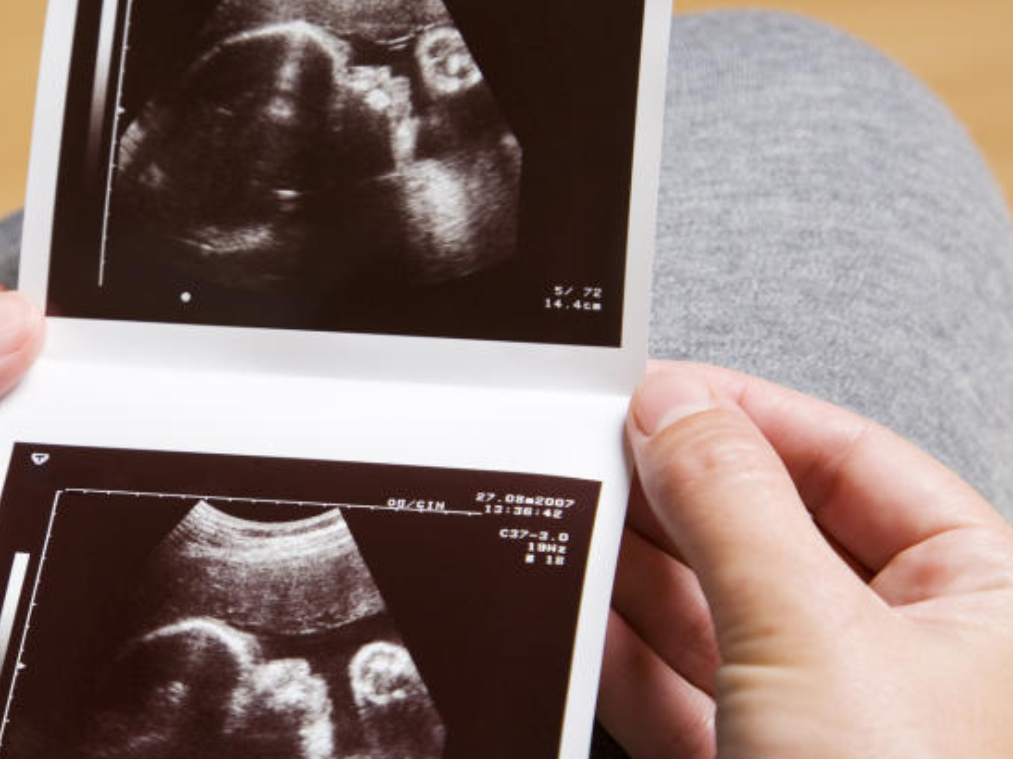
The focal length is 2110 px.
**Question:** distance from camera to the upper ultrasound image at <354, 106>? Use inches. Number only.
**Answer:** 14.3

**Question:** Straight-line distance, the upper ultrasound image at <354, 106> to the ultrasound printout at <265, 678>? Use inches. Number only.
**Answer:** 3.9

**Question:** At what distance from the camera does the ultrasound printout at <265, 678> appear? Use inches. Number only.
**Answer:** 13.3

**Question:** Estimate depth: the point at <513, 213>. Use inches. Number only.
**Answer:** 13.9

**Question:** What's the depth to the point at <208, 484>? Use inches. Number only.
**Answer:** 13.8

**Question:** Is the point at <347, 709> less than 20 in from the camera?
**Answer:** yes

